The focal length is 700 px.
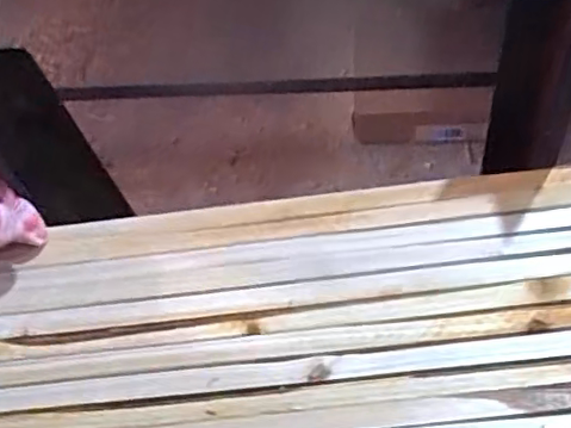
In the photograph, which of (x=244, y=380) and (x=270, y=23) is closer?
(x=244, y=380)

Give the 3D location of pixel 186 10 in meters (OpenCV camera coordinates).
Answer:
(-0.230, -0.481, 1.700)

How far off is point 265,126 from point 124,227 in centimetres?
93.7

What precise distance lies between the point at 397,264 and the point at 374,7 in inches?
49.38

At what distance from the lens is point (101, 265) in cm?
44.5

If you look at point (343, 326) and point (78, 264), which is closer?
point (343, 326)

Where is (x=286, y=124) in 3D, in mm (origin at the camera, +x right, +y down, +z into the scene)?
(4, -172, 1359)

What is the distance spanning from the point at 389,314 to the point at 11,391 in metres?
0.217

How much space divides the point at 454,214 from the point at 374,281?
2.71 inches

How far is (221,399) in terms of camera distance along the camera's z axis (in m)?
0.390

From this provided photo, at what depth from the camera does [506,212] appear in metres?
0.428

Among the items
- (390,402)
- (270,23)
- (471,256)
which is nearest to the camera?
(390,402)

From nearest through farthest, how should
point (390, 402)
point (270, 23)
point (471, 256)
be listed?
point (390, 402) → point (471, 256) → point (270, 23)

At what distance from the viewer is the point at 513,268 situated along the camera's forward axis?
408 millimetres

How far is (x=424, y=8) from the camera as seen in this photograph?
1.547 meters

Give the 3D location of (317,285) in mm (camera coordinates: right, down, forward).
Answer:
(20, 43, 420)

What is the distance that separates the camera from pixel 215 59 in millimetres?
1576

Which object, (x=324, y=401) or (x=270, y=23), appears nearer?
(x=324, y=401)

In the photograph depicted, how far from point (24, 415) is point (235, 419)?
0.117 m

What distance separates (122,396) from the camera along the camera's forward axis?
39.8 cm

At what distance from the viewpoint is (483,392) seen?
37.2 cm

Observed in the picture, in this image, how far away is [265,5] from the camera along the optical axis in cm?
163.9

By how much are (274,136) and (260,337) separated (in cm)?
100.2
